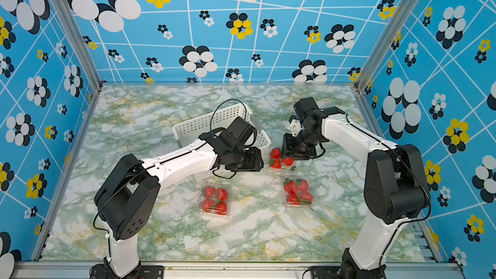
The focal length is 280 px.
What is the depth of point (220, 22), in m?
1.04
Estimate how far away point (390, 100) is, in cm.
106.9
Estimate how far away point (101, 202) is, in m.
0.50
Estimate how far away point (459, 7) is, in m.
0.78
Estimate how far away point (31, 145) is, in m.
0.83
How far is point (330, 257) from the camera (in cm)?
79.2
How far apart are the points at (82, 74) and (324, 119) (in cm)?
96.6
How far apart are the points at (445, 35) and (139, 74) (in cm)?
110.1
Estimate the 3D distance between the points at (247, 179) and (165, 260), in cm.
35.7
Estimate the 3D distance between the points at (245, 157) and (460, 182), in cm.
59.7
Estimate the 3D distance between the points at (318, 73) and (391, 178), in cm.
79.6
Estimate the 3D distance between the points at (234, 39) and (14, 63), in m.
0.73
